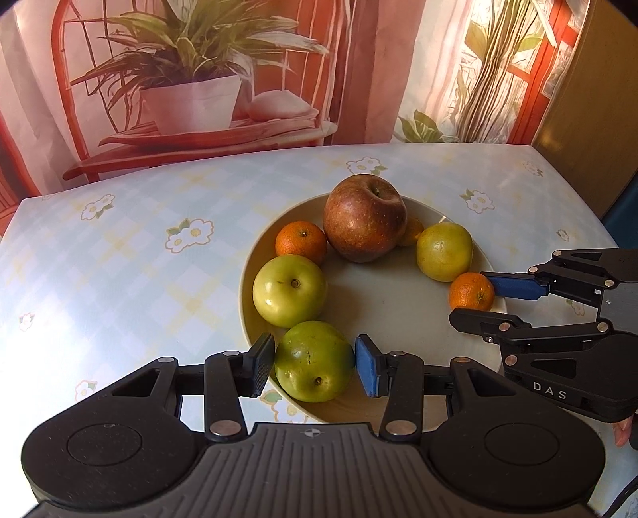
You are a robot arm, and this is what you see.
further back: the small tangerine at (472,290) or the spot at pixel (503,251): the spot at pixel (503,251)
the green apple at (313,360) vs the red apple at (364,216) farther: the red apple
the yellow-green fruit at (444,250) or the spot at pixel (259,19) nearer camera: the yellow-green fruit at (444,250)
less depth (the spot at pixel (314,347) vs the cream plate at (390,303)): the spot at pixel (314,347)
the spot at pixel (461,236) distance from lens: 20.1 cm
the spot at pixel (117,323) distance from viewpoint: 19.5 cm
Euclidean distance the green apple at (313,360) to the small tangerine at (472,290): 12.5 cm
the cream plate at (390,303) → the spot at pixel (208,43) length: 36.2 cm
